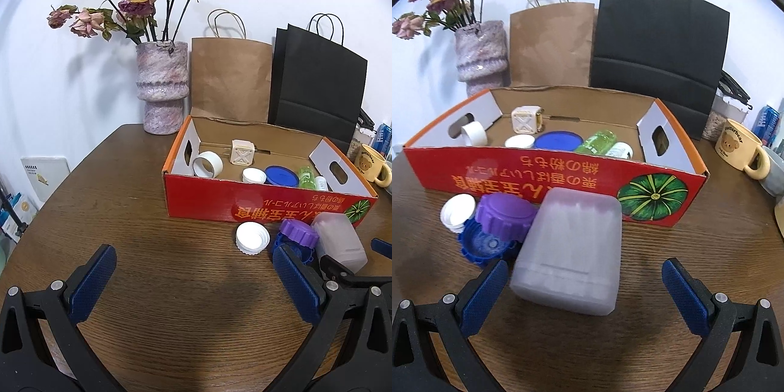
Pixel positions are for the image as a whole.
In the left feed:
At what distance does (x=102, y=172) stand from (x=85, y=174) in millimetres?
39

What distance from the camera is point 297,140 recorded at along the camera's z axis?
367 mm

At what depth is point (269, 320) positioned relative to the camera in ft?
0.467

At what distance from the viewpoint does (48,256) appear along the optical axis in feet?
0.578

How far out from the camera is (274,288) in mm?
169

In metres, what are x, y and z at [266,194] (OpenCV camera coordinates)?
(0.079, -0.001, 0.199)

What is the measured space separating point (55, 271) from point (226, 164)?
33.0 centimetres

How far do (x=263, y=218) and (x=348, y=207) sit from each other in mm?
137

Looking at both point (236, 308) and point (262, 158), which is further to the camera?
point (262, 158)

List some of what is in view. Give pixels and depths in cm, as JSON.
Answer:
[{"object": "tape roll", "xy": [208, 164], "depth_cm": 29.5}, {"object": "red box", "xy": [256, 208], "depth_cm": 21.6}, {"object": "brown paper bag", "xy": [230, 82], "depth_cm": 38.1}, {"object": "black bag", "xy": [316, 87], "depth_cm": 31.4}, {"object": "white cap", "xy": [252, 238], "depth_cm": 20.2}]

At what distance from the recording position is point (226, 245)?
0.213 m

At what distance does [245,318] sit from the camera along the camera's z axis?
14.6cm

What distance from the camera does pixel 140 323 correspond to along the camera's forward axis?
13.9 centimetres

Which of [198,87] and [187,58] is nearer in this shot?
[187,58]

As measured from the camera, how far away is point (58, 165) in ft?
2.223

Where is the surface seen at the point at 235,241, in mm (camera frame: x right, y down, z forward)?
(47, 55, 217)

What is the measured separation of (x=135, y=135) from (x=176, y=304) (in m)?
0.408

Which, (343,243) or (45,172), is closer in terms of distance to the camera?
(343,243)
